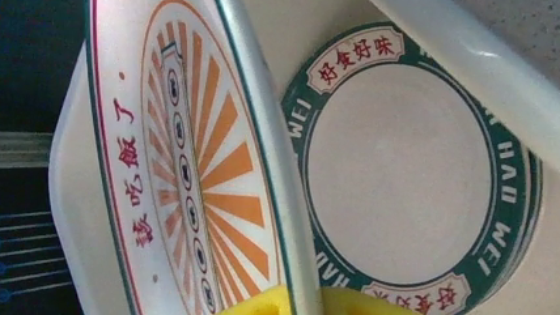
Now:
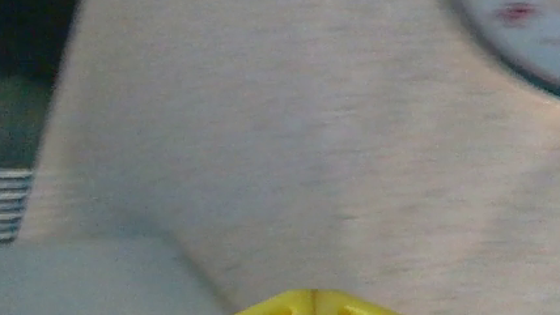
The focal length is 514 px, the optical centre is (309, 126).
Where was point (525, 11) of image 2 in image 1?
out of view
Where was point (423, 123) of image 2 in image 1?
out of view
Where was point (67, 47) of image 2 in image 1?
out of view
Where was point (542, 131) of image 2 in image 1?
out of view
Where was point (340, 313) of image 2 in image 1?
on the gripper
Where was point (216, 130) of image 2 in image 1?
out of view
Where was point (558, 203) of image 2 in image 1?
out of view
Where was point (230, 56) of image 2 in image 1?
out of view
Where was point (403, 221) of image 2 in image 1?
out of view
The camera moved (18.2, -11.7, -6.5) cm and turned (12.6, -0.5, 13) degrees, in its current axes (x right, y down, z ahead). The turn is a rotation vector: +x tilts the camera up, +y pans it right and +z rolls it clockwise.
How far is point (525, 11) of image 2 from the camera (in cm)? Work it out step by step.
In image 1: out of view, so can't triangulate
Depth: about 21.0 cm
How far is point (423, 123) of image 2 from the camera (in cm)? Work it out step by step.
In image 1: out of view, so can't triangulate
Depth: about 24.4 cm
